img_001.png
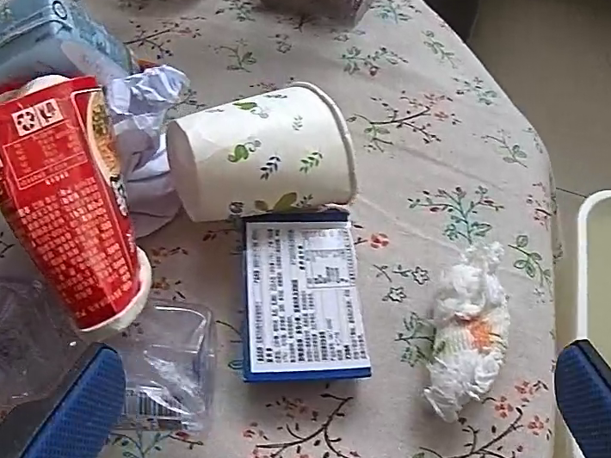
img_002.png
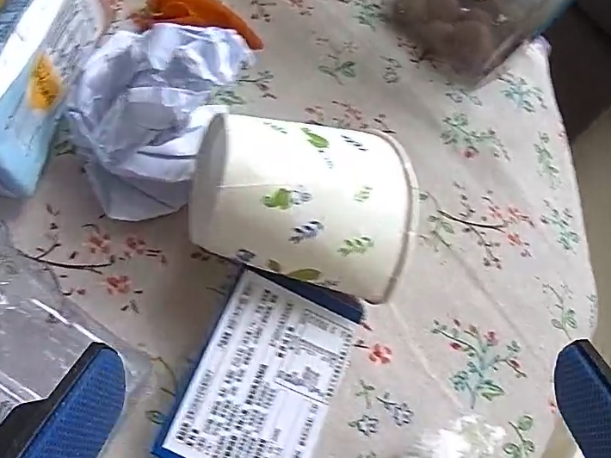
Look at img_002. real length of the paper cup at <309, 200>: 3.5 in
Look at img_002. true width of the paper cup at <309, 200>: 2.4 in
